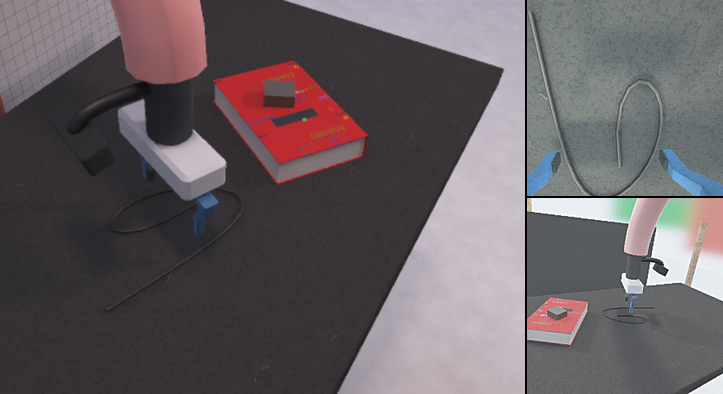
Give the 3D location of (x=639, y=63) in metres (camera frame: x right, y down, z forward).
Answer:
(0.012, -0.029, 0.146)

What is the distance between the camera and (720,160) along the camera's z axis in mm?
185

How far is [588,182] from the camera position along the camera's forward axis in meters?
0.171

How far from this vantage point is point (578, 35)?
13.4 cm

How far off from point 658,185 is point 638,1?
0.608ft

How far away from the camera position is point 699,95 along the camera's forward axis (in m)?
0.162

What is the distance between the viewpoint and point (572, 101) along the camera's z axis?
146 mm

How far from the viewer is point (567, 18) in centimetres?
13.0

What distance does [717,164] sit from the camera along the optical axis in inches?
7.33

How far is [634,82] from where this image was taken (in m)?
0.147

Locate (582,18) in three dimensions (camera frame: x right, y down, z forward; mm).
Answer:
(-35, -63, 131)

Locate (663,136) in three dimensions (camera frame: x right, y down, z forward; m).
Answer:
(0.039, 0.040, 0.168)

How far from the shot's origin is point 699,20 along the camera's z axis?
14.4 centimetres
